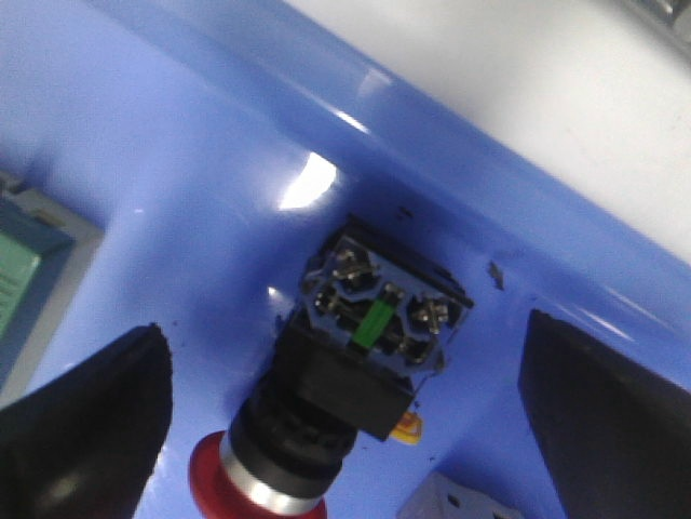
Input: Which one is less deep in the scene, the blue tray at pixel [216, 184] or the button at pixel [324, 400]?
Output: the button
